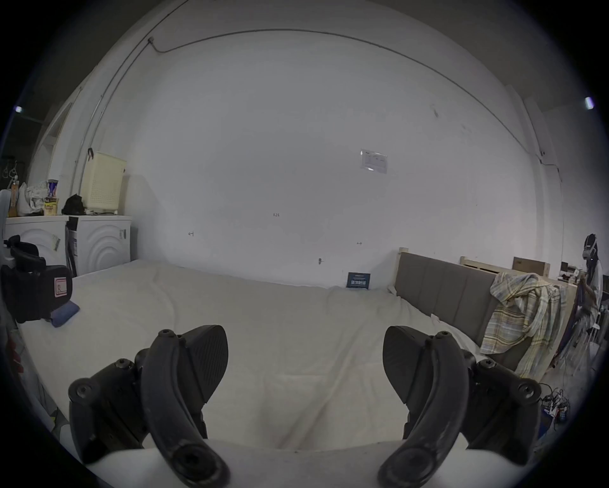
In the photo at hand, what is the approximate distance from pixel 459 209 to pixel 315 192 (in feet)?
4.665

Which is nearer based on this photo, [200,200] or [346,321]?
[346,321]

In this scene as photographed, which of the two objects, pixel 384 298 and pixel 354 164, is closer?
pixel 384 298

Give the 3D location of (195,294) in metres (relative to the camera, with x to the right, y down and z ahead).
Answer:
(-0.532, 0.243, 0.757)

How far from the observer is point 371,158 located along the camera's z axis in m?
1.223

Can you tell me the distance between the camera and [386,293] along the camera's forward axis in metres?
1.135

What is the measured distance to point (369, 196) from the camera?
124.5 centimetres

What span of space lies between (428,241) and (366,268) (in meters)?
0.616

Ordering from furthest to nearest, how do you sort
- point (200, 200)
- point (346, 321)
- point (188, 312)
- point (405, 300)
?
point (200, 200) → point (405, 300) → point (346, 321) → point (188, 312)

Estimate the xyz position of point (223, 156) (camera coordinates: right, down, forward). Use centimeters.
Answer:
(-60.7, -65.9, 116.7)

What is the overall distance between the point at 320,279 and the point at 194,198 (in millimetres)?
1124

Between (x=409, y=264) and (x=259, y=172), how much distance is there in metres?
1.206

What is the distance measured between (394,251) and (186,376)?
1441 mm

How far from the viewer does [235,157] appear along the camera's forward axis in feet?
3.850

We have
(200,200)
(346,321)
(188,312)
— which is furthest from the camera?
(200,200)

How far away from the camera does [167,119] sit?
3.593ft

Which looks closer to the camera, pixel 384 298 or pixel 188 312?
pixel 188 312

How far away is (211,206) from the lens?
1.192 meters

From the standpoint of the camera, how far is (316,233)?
4.084ft

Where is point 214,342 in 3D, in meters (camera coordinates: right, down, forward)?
(-0.052, 0.057, 0.086)

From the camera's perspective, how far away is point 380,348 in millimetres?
518

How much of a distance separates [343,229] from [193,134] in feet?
4.743

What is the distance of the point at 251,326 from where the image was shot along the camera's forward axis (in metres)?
0.603
